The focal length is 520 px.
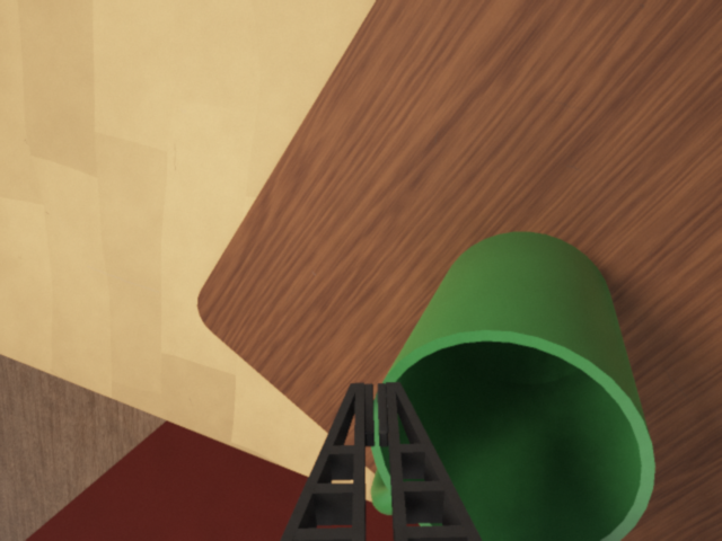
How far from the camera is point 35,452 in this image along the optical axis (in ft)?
6.259

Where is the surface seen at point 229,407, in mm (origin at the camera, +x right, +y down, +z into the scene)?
(-81, 85, 321)

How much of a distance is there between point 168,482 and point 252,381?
1.433 feet

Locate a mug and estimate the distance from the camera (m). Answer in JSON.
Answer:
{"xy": [527, 402], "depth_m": 0.229}

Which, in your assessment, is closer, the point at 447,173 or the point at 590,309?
the point at 590,309

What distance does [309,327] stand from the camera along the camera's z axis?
0.917ft

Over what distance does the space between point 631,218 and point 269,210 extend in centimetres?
16.6

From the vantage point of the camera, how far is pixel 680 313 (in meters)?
0.216

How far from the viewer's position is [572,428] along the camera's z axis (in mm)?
197

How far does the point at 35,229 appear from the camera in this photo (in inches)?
12.99

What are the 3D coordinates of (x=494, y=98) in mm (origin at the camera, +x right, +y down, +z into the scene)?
(55, -71, 214)

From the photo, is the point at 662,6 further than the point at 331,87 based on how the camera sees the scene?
No

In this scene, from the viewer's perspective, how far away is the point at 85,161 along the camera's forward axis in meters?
0.300

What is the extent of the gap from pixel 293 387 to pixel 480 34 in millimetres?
202

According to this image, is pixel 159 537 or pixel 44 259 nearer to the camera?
pixel 44 259

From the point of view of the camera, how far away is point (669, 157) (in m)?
0.200

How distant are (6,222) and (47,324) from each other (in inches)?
2.82

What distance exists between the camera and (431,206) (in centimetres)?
23.7
